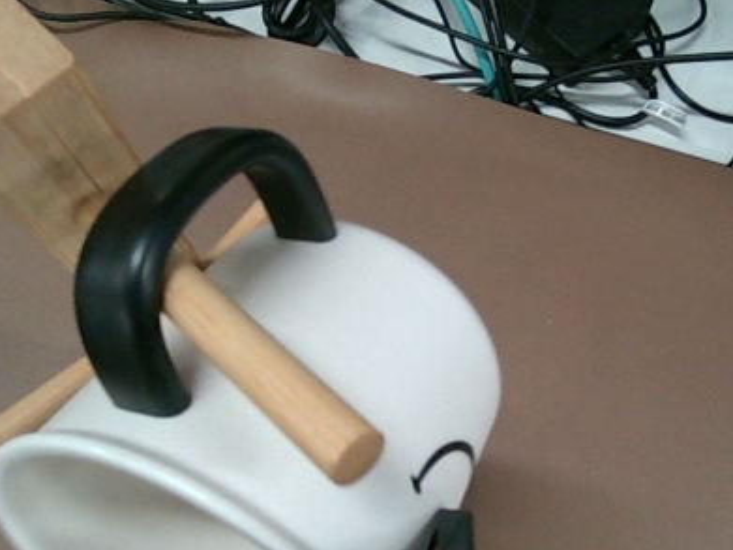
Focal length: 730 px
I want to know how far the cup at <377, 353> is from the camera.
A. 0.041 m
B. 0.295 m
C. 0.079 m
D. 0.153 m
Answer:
D.
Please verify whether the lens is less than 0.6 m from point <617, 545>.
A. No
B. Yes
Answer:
B.
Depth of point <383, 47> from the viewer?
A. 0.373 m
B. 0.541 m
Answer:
B.
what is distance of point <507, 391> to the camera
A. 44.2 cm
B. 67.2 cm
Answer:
A.
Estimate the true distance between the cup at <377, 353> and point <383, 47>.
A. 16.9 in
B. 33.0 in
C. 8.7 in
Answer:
A.
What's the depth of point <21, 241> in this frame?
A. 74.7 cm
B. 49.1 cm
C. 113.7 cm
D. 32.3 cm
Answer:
B.
